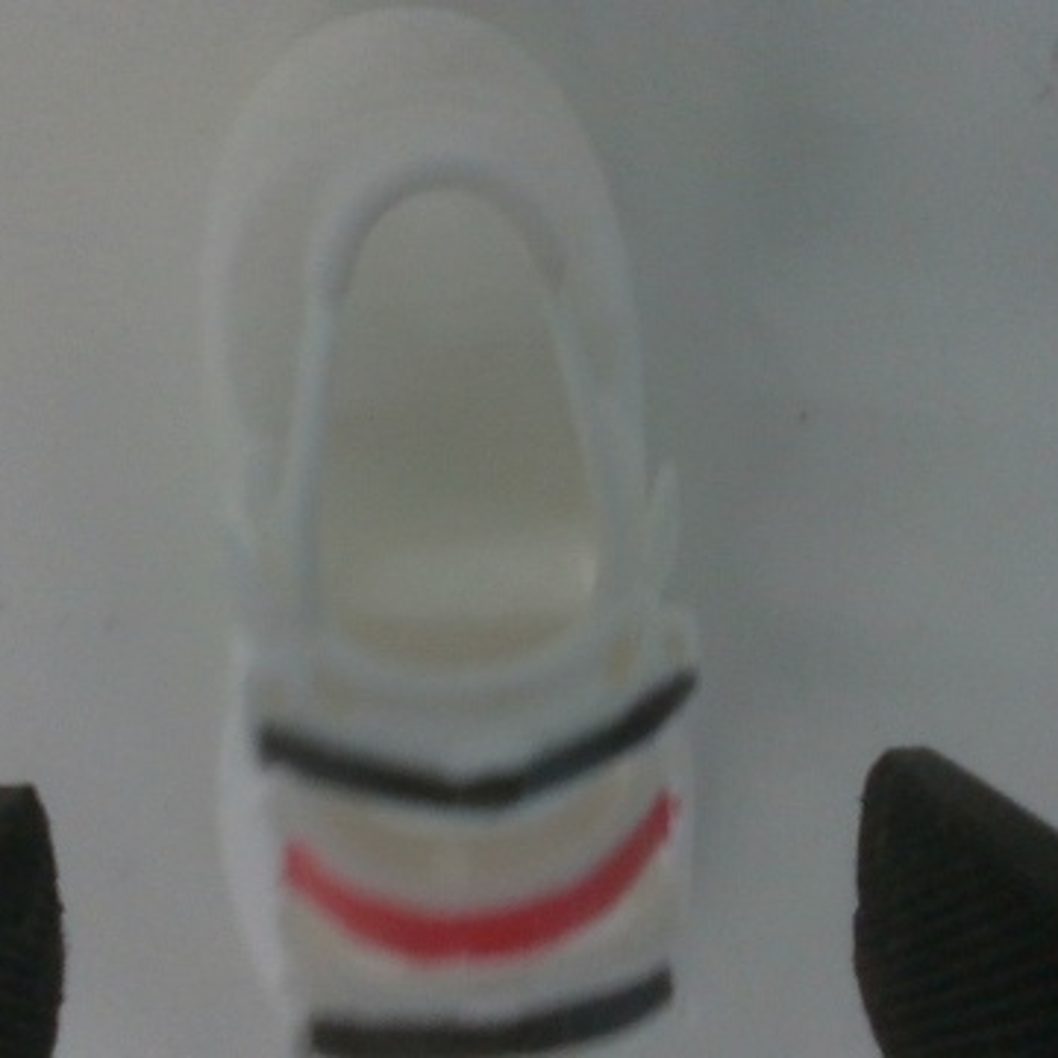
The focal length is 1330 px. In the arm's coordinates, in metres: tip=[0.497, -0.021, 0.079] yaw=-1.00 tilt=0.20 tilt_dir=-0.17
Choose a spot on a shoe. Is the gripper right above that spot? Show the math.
Shoe: pixel (456, 774)
Going straight down, the gripper lands at: (401, 683)
Offset right in the picture ≈ 0.007 m
Offset up in the picture ≈ -0.013 m
Picture right, in the arm's axes = (cos(yaw), sin(yaw)) = (cos(-1.00), sin(-1.00)) = (0.540, -0.841)
Picture up, in the arm's axes = (-sin(yaw), cos(yaw)) = (0.841, 0.540)
Move = offset right × picture right + offset up × picture up = 0.007 × (0.540, -0.841) + (-0.013) × (0.841, 0.540) = (-0.007, -0.013) m
New position = tip + move = (0.497, -0.021) + (-0.007, -0.013) = (0.490, -0.034) m
Length of the move = √((-0.007)² + (-0.013)²) = 0.015 m
Lined up (within 0.02 m)? 0.015 < 0.02, so yes
